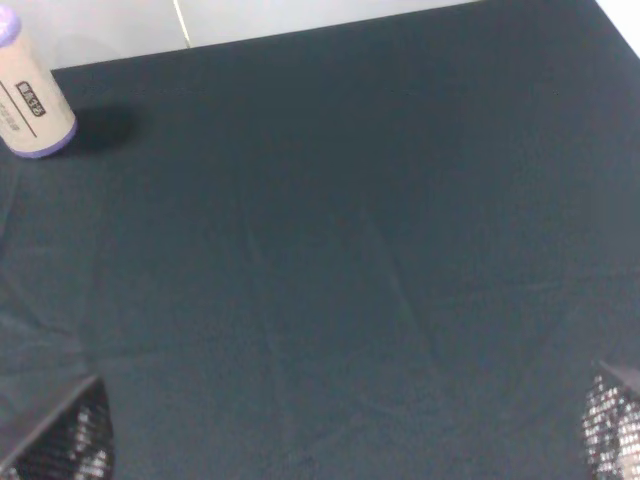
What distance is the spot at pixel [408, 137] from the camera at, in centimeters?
Roughly 47.4 centimeters from the viewpoint.
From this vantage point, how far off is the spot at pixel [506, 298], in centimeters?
Approximately 37.4 centimeters.
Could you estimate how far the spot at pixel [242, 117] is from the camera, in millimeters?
The spot at pixel [242, 117] sits about 510 millimeters away.
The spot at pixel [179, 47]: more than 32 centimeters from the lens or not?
yes
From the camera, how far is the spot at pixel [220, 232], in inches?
Approximately 17.0 inches.
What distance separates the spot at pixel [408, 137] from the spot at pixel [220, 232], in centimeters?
approx 16.6 centimeters
